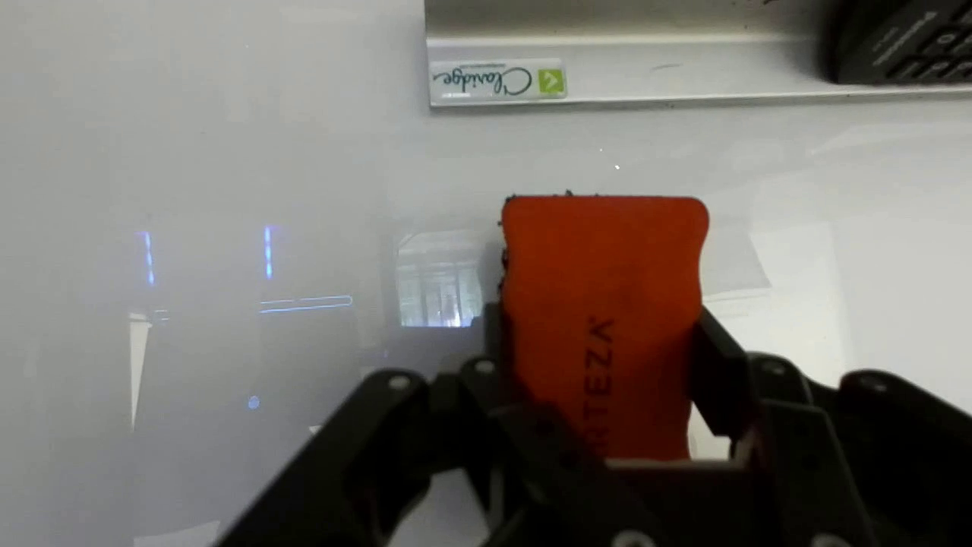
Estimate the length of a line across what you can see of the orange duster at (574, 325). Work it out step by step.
Physical size ≈ 5.2 cm
Edges: (504, 323), (695, 330)
Apparent size = √((695 − 504)² + (330 − 323)²) = 191 px
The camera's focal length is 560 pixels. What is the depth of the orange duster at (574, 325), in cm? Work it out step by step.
Distance from the camera = focal length × physical size ÷ apparent size = 560 × 5.2 ÷ 191 = 15.2 cm
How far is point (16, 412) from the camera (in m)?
0.193
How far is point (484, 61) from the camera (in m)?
0.203
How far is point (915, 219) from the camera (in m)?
0.227
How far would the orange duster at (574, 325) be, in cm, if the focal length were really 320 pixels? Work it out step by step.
Distance from the camera = focal length × physical size ÷ apparent size = 320 × 5.2 ÷ 191 = 8.7 cm
